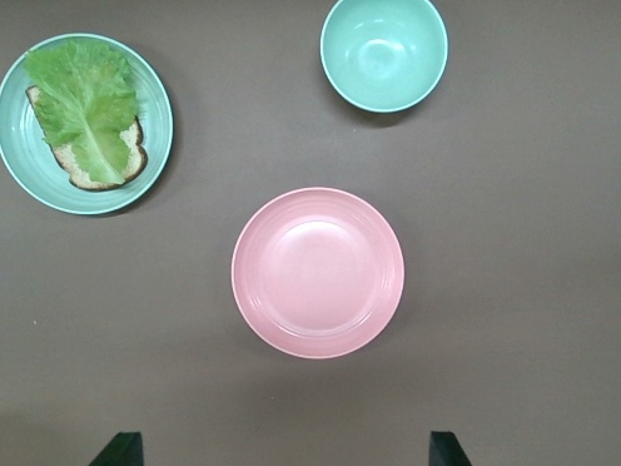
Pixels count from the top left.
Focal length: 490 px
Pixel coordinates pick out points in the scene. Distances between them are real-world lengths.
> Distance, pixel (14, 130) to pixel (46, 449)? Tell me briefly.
About 0.385 metres.
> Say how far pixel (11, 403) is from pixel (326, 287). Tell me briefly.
It's about 0.412 metres.
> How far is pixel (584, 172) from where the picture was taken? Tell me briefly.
0.572 metres from the camera.
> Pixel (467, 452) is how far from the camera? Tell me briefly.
Estimated at 0.582 metres.
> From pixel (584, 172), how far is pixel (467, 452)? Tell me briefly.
Roughly 0.368 metres in a straight line.
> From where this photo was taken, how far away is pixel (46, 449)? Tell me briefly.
It's roughly 0.587 metres from the lens.
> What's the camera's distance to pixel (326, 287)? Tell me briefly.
Close to 0.575 metres.
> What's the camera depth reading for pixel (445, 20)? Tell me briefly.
Depth: 0.570 metres.
